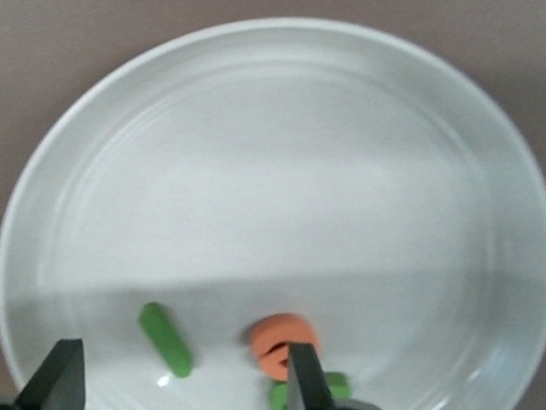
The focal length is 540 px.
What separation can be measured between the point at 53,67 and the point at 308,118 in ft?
0.308

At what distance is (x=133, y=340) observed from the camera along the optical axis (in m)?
0.213

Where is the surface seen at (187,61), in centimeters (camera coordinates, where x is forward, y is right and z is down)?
(17.2, -2.8, -4.7)

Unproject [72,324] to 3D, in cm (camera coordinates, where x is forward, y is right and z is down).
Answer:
(20.3, -7.7, 4.6)

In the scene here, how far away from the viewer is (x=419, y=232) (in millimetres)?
212

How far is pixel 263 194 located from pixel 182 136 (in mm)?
38

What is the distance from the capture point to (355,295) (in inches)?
8.58

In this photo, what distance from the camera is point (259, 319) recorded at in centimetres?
21.7

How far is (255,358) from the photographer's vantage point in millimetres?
221

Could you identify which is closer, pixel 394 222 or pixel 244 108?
pixel 244 108

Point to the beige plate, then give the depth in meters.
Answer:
(124,186), 0.193 meters

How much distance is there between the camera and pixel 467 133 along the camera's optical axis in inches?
7.47

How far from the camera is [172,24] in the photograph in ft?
0.605

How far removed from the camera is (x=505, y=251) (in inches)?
8.13

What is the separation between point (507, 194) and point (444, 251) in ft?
0.108

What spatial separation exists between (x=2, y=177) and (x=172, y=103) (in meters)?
0.073

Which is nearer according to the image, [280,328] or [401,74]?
[401,74]
